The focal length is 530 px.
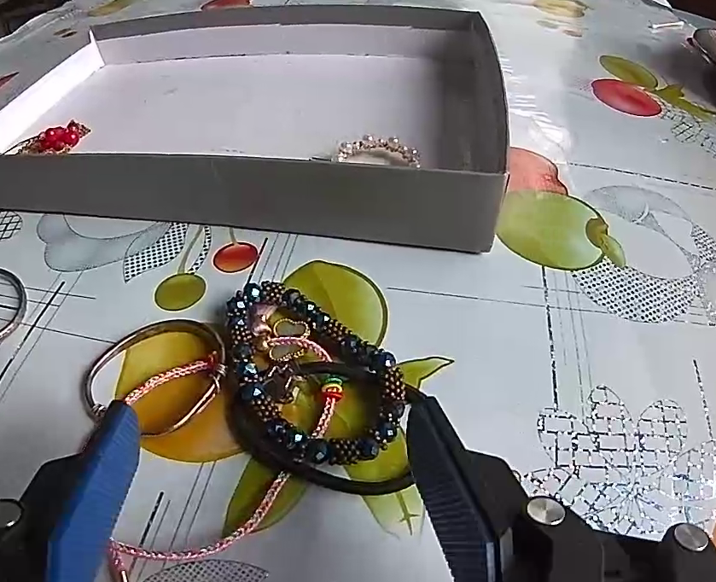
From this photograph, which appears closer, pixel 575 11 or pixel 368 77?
pixel 368 77

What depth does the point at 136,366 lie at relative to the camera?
0.540 feet

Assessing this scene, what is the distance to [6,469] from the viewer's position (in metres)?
0.13

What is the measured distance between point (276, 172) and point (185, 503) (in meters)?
0.12

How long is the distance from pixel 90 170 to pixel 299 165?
0.09 metres

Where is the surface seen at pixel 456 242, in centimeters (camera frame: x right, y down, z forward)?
(3.8, -1.8, 19.8)

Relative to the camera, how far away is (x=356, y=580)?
119 millimetres

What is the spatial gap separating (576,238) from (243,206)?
0.457 ft

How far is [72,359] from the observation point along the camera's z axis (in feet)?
0.54

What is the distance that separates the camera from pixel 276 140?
0.26m

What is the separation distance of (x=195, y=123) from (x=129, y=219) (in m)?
0.09

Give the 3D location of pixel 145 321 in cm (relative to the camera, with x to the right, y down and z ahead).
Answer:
(-7.6, 1.1, 17.9)

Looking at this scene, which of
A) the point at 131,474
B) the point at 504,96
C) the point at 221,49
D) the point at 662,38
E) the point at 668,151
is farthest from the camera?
the point at 662,38

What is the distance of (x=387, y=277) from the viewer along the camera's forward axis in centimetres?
19.4

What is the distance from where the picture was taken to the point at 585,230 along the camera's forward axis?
0.21 m

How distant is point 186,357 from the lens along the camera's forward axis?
16.8 cm

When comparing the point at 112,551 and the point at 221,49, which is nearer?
the point at 112,551

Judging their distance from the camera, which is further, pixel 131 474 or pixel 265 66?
pixel 265 66

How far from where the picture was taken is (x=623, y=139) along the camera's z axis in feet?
0.88

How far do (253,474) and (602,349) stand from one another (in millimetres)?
123

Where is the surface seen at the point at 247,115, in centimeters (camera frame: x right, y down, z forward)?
(-6.0, -9.9, 27.9)

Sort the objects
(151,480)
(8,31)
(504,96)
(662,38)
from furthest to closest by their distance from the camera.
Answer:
(8,31), (662,38), (504,96), (151,480)

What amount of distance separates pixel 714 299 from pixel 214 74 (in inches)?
12.61
